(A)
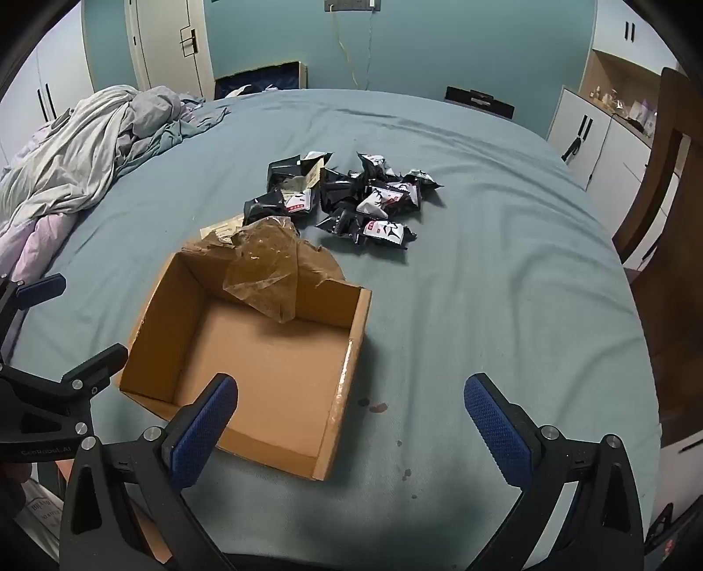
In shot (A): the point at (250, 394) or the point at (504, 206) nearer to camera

the point at (250, 394)

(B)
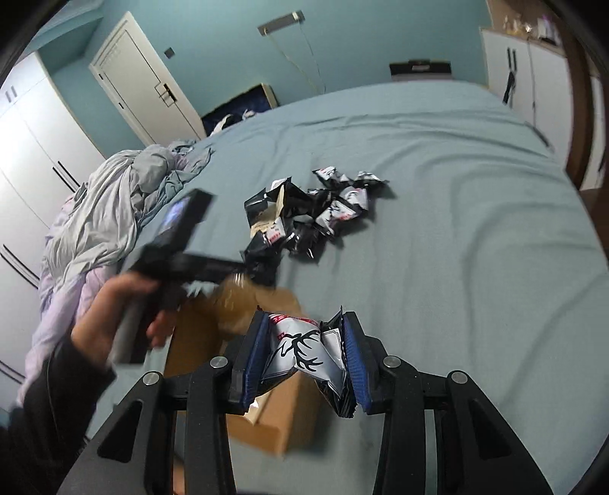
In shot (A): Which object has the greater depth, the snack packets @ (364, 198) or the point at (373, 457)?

the snack packets @ (364, 198)

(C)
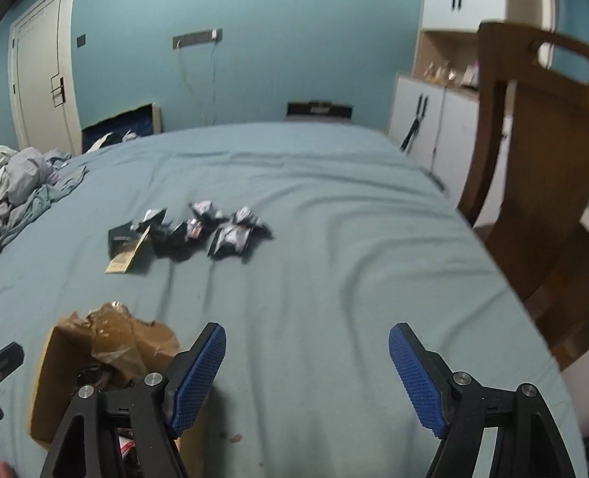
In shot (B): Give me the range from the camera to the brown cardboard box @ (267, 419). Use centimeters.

22.7 cm

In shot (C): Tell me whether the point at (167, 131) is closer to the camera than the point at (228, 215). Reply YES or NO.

NO

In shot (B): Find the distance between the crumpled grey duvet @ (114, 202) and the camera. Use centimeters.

59.4 cm

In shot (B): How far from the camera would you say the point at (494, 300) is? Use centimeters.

20.2 cm

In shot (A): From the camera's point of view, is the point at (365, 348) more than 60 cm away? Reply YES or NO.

NO

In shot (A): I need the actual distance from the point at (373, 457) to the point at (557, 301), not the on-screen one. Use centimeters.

28.3 cm

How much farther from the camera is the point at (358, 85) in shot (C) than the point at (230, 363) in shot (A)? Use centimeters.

130.0 cm

